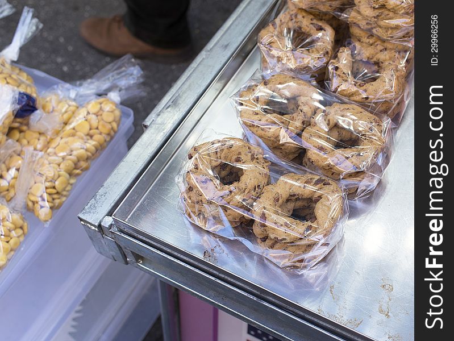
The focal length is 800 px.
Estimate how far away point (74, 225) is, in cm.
116.5
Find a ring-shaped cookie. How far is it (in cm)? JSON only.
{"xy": [300, 203], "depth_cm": 88.6}
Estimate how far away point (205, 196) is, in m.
0.870
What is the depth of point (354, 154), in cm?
89.4
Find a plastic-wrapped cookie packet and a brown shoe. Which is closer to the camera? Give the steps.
Plastic-wrapped cookie packet: pixel (261, 203), depth ~ 86.4 cm
Brown shoe: pixel (126, 41), depth ~ 185.1 cm
Comparison: 86.4 < 185.1
Answer: plastic-wrapped cookie packet
